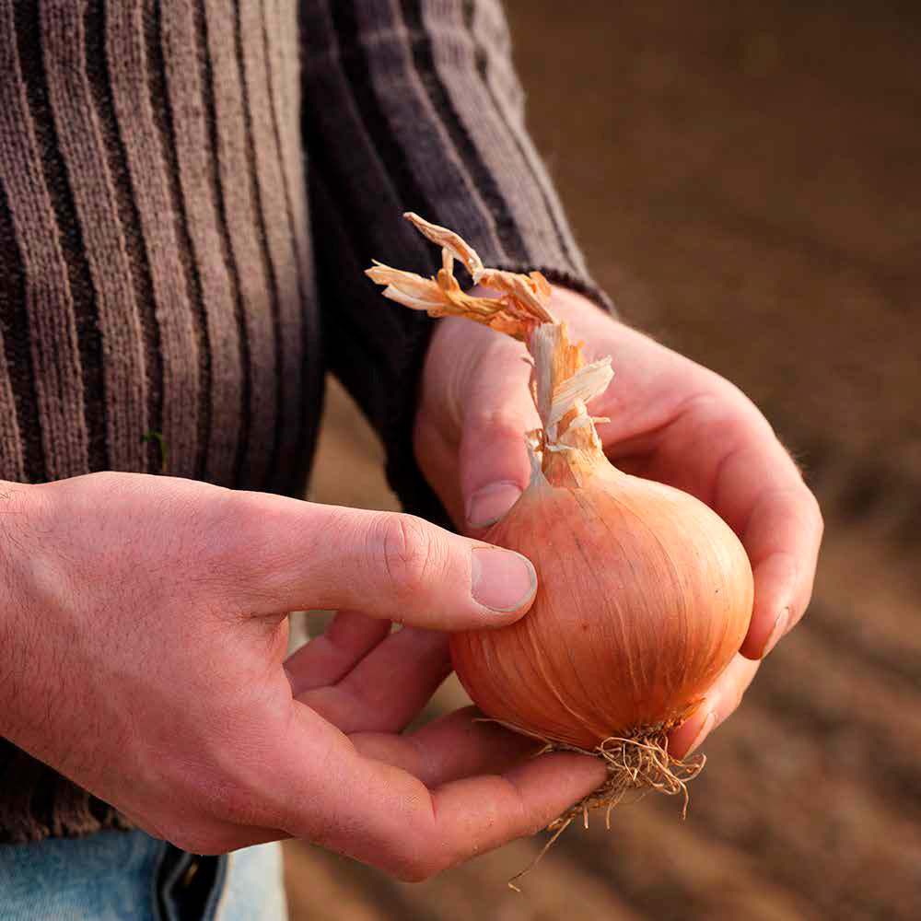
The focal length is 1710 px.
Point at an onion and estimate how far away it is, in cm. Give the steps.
Location: (593, 560)
Opposite edges: (460, 238), (667, 790)
Size in pixels = √((667 - 460)² + (790 - 238)²) = 590 px
Physical size ≈ 12.7 cm
Distance from the camera = focal length × physical size / size in pixels = 1710 × 12.7 / 590 = 36.8 cm
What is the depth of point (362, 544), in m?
0.34
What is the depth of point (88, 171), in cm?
39.1
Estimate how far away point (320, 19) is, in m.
0.48
